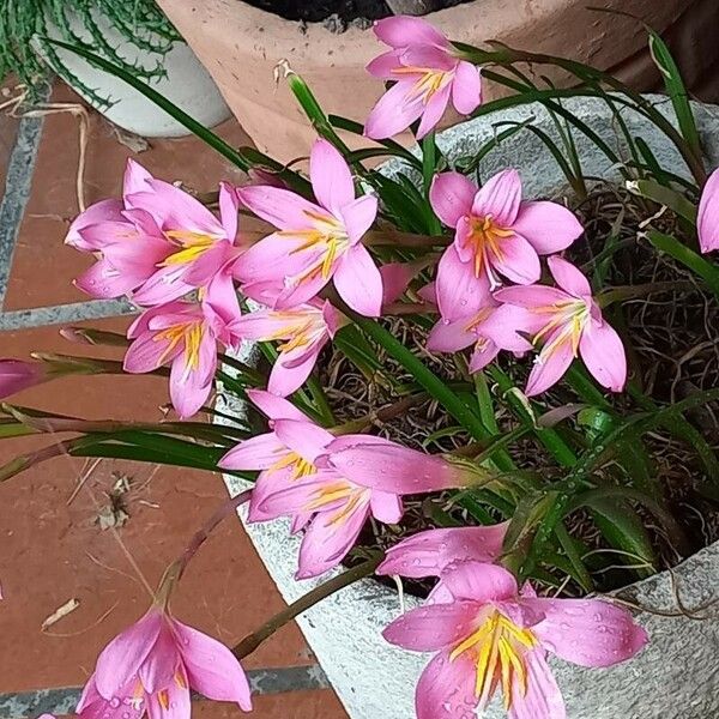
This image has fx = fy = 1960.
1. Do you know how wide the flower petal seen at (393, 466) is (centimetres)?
1.6 cm
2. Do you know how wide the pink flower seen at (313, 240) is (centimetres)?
6.2 cm
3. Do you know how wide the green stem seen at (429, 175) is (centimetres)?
0.5 cm
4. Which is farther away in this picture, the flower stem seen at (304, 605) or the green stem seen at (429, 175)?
the green stem
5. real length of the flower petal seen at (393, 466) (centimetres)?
5.1 cm
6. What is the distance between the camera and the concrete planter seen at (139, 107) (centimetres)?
150.5 cm
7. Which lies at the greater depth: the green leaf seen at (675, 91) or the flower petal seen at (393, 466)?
the green leaf
